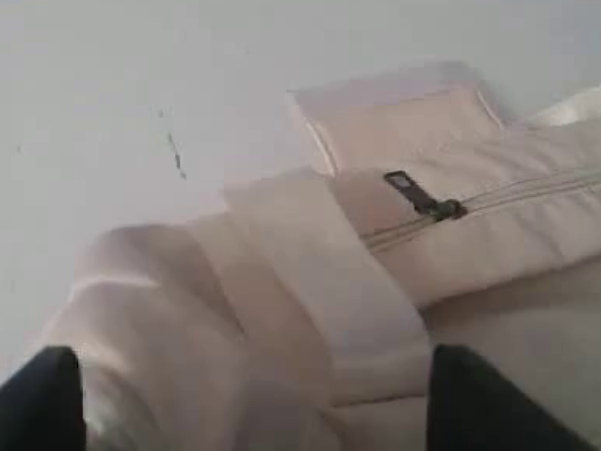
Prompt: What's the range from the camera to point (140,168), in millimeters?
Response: Approximately 385 millimeters.

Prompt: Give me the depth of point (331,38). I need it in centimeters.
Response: Approximately 46.2 centimeters.

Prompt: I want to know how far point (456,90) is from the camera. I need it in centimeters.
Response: Approximately 45.8 centimeters.

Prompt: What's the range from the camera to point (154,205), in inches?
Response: Approximately 14.8 inches.

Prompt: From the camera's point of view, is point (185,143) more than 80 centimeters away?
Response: No.

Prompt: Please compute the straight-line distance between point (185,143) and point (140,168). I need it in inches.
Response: Approximately 1.1 inches.

